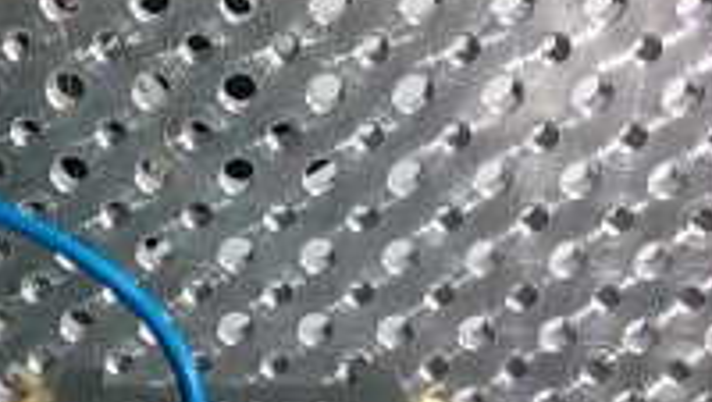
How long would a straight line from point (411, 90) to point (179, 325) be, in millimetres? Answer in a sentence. The distance from point (411, 90) to point (179, 325) is 81 mm.
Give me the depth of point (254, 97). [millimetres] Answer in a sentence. From the look of it, point (254, 97) is 249 mm from the camera.
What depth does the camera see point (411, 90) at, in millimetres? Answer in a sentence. From the viewpoint of this photo, point (411, 90) is 253 mm away.
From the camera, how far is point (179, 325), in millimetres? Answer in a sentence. In this image, the depth of point (179, 325) is roughly 265 mm.
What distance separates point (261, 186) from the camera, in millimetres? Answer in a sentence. The camera's distance to point (261, 186) comes out to 256 mm.
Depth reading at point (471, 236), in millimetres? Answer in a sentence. Looking through the camera, point (471, 236) is about 265 mm away.
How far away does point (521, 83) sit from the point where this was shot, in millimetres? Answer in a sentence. The z-distance from the camera to point (521, 83) is 254 mm.
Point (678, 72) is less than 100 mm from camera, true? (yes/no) no
